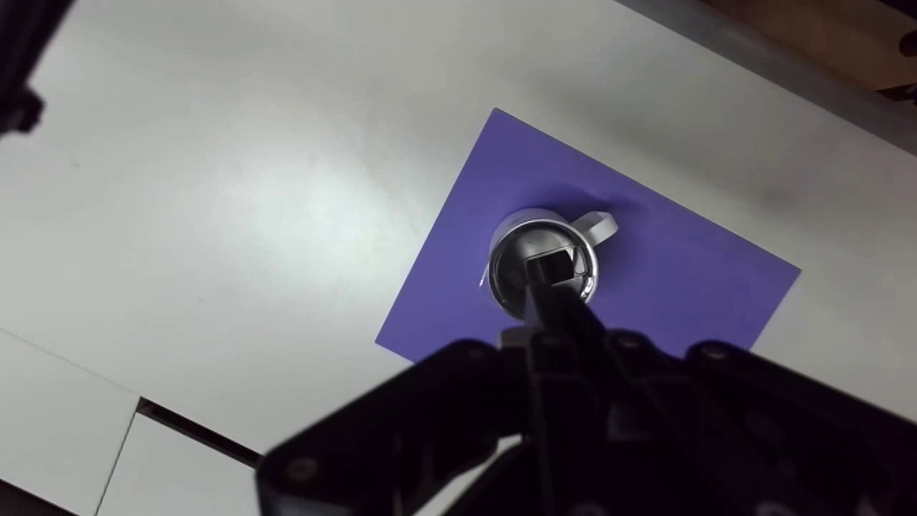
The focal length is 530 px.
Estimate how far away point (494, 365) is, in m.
0.12
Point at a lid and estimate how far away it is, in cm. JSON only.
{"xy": [510, 262], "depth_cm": 41.7}
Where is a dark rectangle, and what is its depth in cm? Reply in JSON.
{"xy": [551, 266], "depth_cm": 41.3}
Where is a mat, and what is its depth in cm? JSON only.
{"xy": [465, 215], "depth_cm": 50.4}
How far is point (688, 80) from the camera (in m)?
0.47
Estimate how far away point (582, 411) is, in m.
0.09
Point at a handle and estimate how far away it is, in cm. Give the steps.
Location: (599, 227)
Opposite edges: (583, 234), (612, 215)
Size in the image = √((612 − 583)² + (234 − 215)²) = 35 px
Actual size ≈ 2.8 cm
Depth = focal length × actual size ÷ size in the image = 530 × 2.8 ÷ 35 = 42.4 cm
